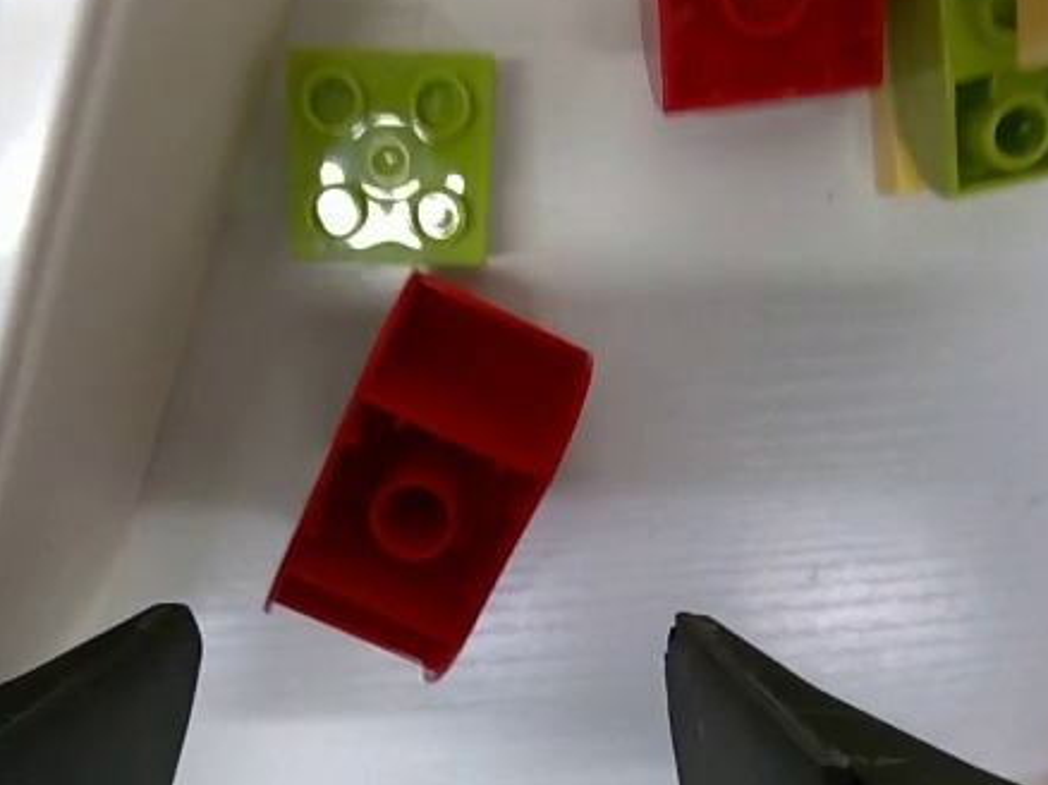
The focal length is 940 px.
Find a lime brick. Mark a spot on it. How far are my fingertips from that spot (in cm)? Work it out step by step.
Where the fingertips would meet: pixel (418, 633), depth ≈ 14.9 cm
Lime brick: pixel (391, 130), depth ≈ 14.5 cm
Ahead = object depth − fingertip depth = 14.5 − 14.9 = -0.4 cm
Right of the fingertips ≈ -0.4 cm
Down from the fingertips ≈ -7.8 cm
Distance = √(ahead² + right² + down²) = √((-0.4)² + (-0.4)² + (-7.8)²) = 7.8 cm
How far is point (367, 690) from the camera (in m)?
0.200
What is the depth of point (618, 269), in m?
0.167
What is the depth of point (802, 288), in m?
0.167
